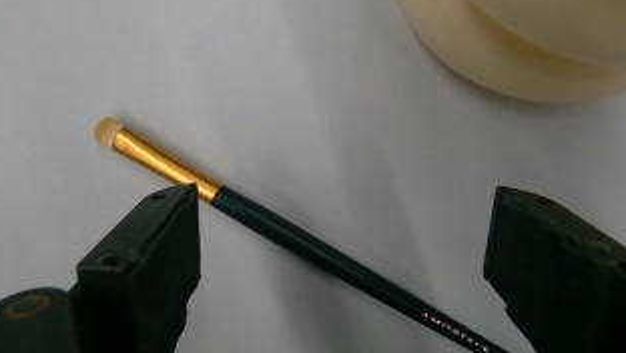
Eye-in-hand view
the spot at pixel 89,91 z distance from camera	0.139 metres
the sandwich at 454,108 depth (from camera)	no sandwich in this image
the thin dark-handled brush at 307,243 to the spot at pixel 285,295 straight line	0.018 metres
